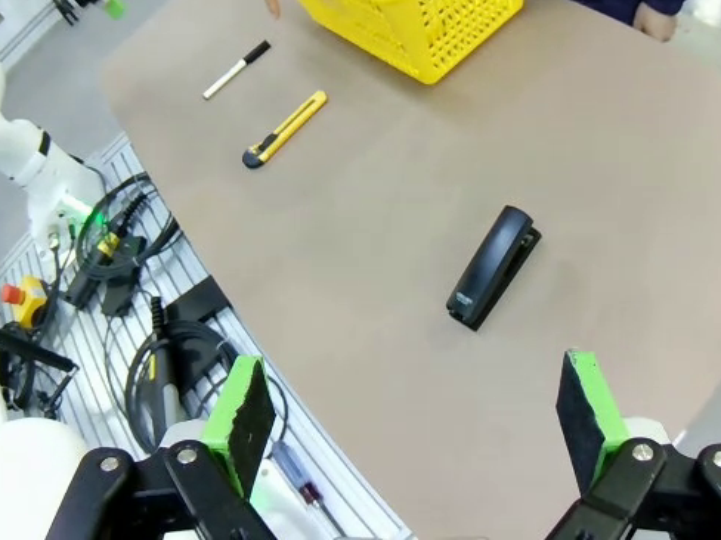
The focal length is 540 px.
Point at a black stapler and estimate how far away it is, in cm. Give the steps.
Location: (513, 238)
Opposite edges: (457, 320), (527, 215)
Apparent size = √((527 - 457)² + (320 - 215)²) = 126 px
Real size ≈ 11.6 cm
Depth = focal length × real size / apparent size = 540 × 11.6 / 126 = 49.7 cm
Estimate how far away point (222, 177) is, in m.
0.705
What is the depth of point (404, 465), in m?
0.450
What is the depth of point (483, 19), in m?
0.649
